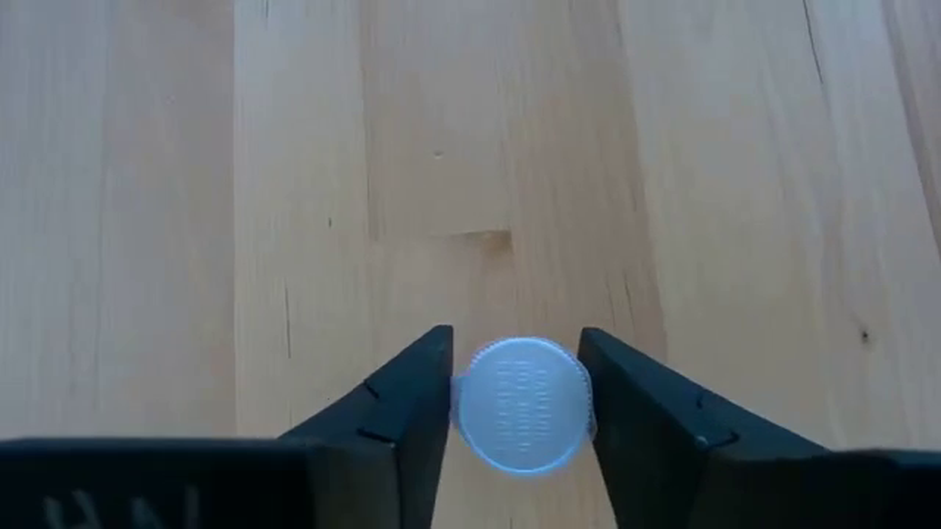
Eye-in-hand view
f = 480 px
The distance from the camera to the white cap is 9.2 centimeters.
The white cap has a width of 2.6 centimeters.
